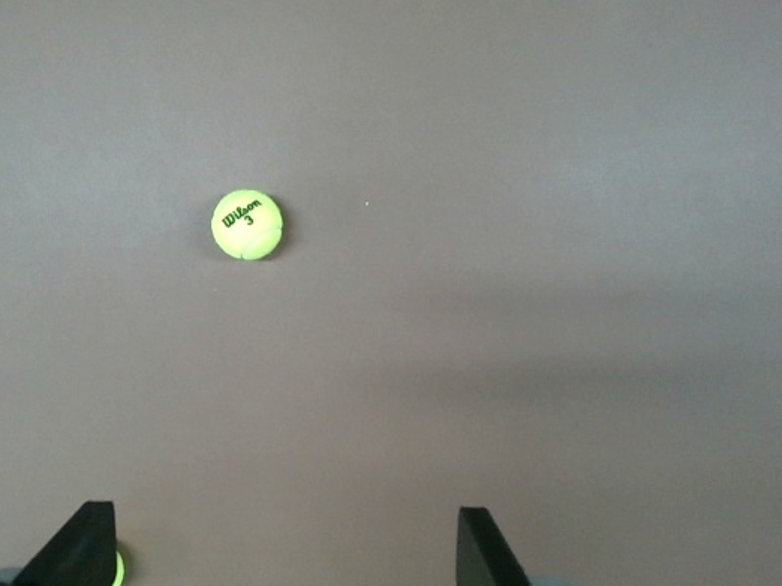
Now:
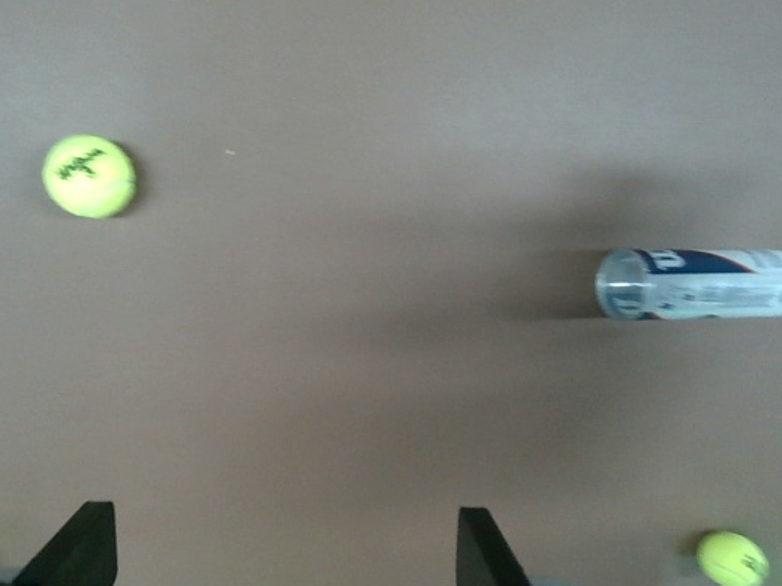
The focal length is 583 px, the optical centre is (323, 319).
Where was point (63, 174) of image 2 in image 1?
[228, 222]
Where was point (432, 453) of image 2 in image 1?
[555, 498]
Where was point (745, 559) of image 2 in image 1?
out of view
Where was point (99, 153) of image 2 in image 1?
[257, 204]
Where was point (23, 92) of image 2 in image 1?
[196, 155]
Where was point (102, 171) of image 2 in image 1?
[258, 220]
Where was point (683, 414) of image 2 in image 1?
out of view
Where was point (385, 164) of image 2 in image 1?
[511, 213]
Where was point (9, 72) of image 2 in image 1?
[187, 140]
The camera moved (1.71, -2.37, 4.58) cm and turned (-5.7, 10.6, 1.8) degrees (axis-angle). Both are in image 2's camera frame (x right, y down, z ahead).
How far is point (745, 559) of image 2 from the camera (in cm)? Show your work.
Same point in image 1: out of view, so can't triangulate
Estimated depth ≈ 71.1 cm
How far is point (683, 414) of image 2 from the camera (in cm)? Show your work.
Same point in image 1: out of view, so can't triangulate
Estimated depth ≈ 70.7 cm
